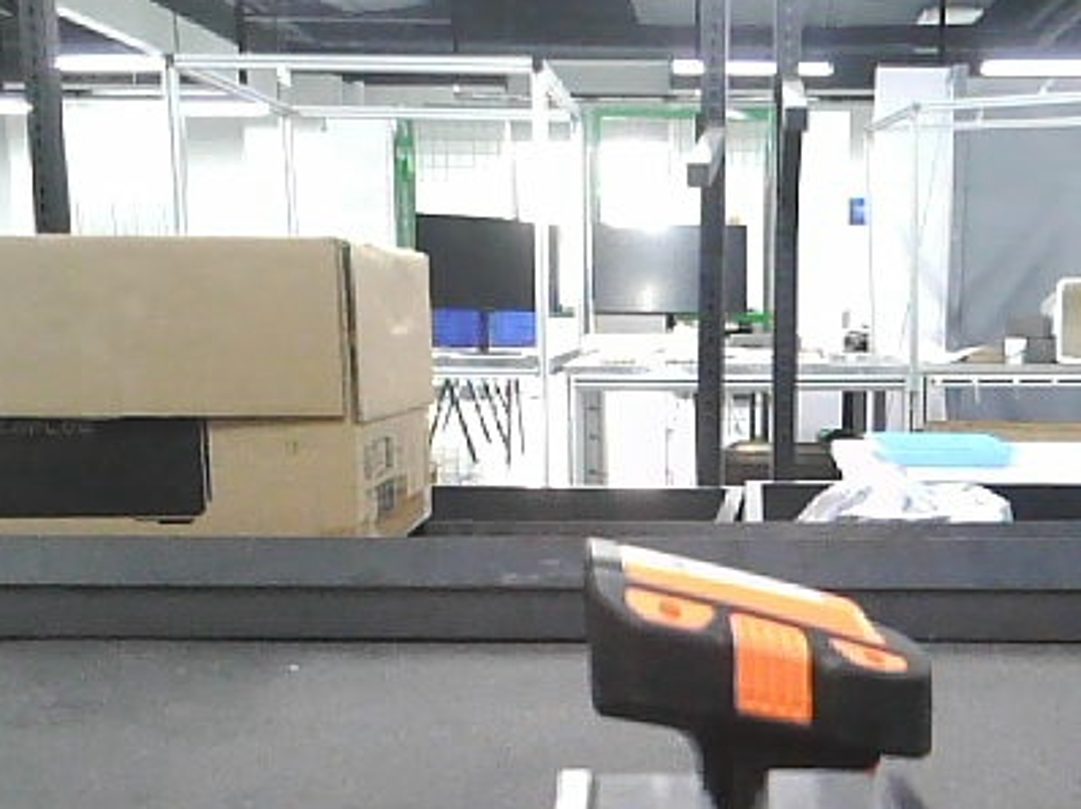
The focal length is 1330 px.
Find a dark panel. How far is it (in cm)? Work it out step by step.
Location: (42, 471)
Edge pixels: (38, 422), (38, 517)
Apparent size = 517 - 422 = 95 px
Actual size ~ 7.2 cm
Depth = focal length * actual size / apparent size = 1330 * 7.2 / 95 = 100.8 cm
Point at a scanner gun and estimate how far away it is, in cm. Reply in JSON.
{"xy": [759, 655], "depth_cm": 34.5}
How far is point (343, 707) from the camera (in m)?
0.84
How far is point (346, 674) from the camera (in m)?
0.92
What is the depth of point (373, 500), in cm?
107.8
